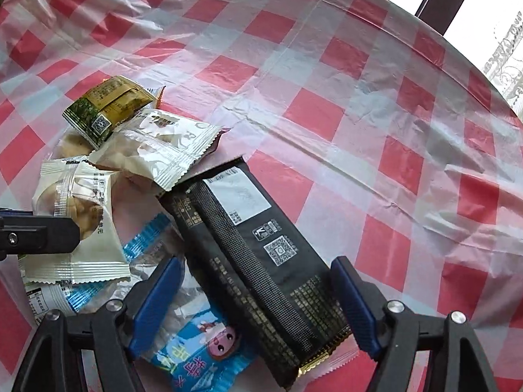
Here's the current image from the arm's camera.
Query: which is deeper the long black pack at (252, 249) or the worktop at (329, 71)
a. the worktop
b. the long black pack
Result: a.
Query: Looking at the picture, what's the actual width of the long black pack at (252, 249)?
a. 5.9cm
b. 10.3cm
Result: a.
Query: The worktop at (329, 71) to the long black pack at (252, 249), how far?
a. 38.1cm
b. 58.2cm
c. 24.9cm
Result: c.
